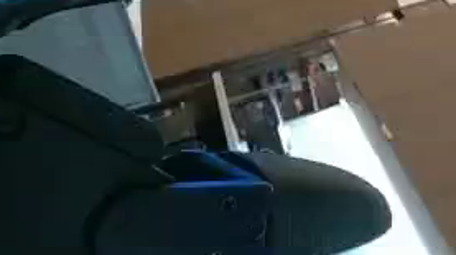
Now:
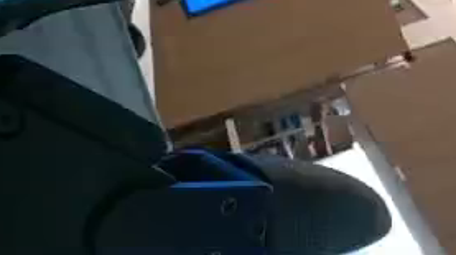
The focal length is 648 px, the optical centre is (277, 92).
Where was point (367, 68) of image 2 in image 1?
[357, 24]
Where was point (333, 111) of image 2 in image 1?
[321, 66]
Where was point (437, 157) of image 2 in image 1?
[423, 115]
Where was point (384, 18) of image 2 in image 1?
out of view
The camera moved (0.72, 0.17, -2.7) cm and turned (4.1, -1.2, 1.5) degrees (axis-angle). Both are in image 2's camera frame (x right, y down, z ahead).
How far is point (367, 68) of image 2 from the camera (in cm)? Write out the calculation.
In image 1: (357, 24)
Lens distortion: small
Without the rotation = (357, 24) rotated by (-4.1, 1.2, -1.5) degrees = (369, 68)
Disparity in x = 369 - 367 = 2 px, too small to triangulate
Depth ≈ 416.9 cm
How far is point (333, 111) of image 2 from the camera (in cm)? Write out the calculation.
In image 1: (321, 66)
Lens distortion: small
Without the rotation = (321, 66) rotated by (-4.1, 1.2, -1.5) degrees = (335, 111)
Disparity in x = 335 - 333 = 2 px, too small to triangulate
Depth ≈ 407.9 cm
